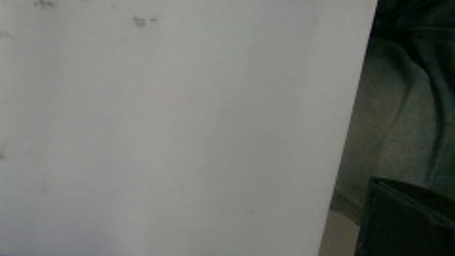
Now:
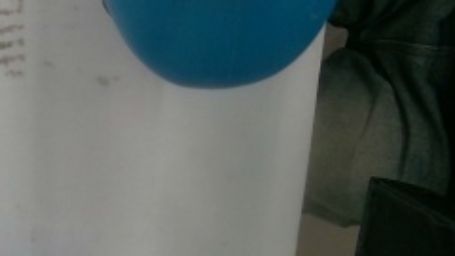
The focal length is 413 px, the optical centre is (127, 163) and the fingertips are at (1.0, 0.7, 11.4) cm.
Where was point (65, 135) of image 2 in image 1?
[91, 78]
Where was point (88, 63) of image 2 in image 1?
[125, 0]
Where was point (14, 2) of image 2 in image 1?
out of view
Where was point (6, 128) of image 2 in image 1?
[28, 63]
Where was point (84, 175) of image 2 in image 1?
[106, 124]
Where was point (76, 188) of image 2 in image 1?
[96, 138]
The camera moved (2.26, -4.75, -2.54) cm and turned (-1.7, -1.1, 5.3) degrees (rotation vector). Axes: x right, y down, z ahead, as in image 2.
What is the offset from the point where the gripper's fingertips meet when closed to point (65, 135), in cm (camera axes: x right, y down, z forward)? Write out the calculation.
Same point in image 1: (91, 78)
Lens distortion: small
Corrected for the turn = (91, 78) rotated by (1.7, 1.1, -5.3) degrees = (90, 69)
Shift in y = 69 - 135 = -66 px
Pixels from centre = 69 - 163 = -94 px
Depth = (focal length × move down - pixels from centre × move ahead) / shift = (413 × (-4.75) - (-94) × (-2.54)) / (-66) = (-1961.75 - 238.76) / (-66) = -2200.51 / (-66) = 33.3 cm
Right of the camera = (x - centre x) × depth / focal length = (65 - 127) × 33.3 / 413 = -5.0 cm
Down from the camera = (y - centre y) × depth / focal length = (135 - 163) × 33.3 / 413 = -2.3 cm
From the fingertips = (right, down, depth) - fingertips = (-5.0, -2.3, 33.3) - (1.0, 0.7, 11.4) = (-6.0, -3.0, 21.9) cm
Is that point where the fingertips would close? no
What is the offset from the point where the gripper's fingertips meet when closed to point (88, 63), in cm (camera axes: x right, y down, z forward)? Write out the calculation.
Same point in image 1: (125, 0)
Lens distortion: small
Corrected for the turn = (125, 0) rotated by (1.7, 1.1, -5.3) degrees = (117, -14)
Shift in y = -14 - 63 = -77 px
Pixels from centre = -14 - 163 = -177 px
Depth = (focal length × move down - pixels from centre × move ahead) / shift = (413 × (-4.75) - (-177) × (-2.54)) / (-77) = (-1961.75 - 449.58) / (-77) = -2411.33 / (-77) = 31.3 cm
Right of the camera = (x - centre x) × depth / focal length = (88 - 127) × 31.3 / 413 = -3.0 cm
Down from the camera = (y - centre y) × depth / focal length = (63 - 163) × 31.3 / 413 = -7.6 cm
From the fingertips = (right, down, depth) - fingertips = (-3.0, -7.6, 31.3) - (1.0, 0.7, 11.4) = (-4.0, -8.3, 19.9) cm
Is that point where the fingertips would close? no
